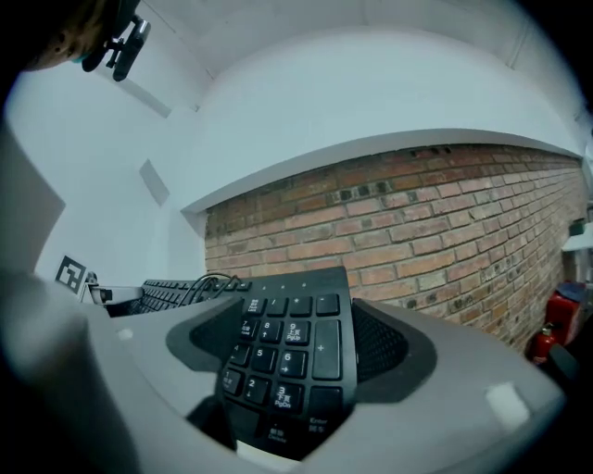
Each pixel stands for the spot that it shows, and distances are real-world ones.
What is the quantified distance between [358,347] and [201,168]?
0.744m

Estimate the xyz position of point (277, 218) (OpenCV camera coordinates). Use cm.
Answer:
(-7.8, -6.2, 55.5)

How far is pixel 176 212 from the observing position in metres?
0.561

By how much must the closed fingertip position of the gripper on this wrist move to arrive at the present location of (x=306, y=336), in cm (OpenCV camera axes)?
(1.3, 1.0, -3.3)

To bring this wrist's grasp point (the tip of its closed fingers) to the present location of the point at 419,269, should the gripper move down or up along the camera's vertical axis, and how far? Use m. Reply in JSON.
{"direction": "down", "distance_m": 0.065}

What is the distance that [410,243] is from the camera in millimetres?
384

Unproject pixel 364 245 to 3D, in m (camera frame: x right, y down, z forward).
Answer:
(0.222, 0.041, 0.434)

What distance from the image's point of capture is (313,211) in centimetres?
51.0

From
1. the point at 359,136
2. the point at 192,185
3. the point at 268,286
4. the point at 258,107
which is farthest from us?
the point at 192,185

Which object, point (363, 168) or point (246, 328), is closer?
point (246, 328)

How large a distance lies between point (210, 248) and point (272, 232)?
37.3 centimetres

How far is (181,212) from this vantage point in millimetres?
584

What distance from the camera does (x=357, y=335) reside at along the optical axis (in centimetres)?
7.3

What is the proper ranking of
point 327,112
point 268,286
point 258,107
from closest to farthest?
point 268,286, point 327,112, point 258,107

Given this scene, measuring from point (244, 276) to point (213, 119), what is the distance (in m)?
0.790

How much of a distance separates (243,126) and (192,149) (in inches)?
12.52

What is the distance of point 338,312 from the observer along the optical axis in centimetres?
8.1

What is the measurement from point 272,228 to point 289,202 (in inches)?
4.84

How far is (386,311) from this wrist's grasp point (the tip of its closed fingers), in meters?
0.072

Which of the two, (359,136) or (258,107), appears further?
(258,107)

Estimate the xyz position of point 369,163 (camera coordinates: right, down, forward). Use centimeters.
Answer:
(27.4, -26.6, 46.7)

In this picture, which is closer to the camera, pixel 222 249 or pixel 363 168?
pixel 363 168

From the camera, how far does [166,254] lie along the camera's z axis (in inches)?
19.07

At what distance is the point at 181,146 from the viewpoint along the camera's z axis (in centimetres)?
57.7

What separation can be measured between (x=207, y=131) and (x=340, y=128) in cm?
63.0

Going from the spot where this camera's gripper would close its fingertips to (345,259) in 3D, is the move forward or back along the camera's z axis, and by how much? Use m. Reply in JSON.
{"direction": "forward", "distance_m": 0.341}

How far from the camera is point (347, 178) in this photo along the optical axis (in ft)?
1.597
